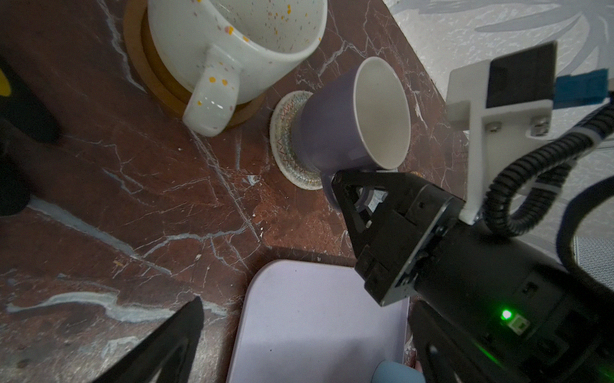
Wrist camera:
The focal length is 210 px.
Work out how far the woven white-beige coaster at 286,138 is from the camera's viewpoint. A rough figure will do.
9 in
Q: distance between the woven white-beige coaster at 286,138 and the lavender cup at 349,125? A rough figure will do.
3 in
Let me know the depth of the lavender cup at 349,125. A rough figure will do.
6 in
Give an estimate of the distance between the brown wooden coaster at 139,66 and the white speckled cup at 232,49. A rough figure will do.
4 in
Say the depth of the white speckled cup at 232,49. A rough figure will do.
4 in
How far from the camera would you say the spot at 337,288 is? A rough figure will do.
11 in
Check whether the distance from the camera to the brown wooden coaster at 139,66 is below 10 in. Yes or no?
Yes
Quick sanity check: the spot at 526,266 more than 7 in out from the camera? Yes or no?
No
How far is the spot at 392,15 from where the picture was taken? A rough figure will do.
15 in
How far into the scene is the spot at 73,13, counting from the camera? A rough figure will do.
5 in
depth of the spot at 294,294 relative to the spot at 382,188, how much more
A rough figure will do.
3 in
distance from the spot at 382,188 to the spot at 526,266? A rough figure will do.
3 in
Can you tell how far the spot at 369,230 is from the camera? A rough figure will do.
5 in
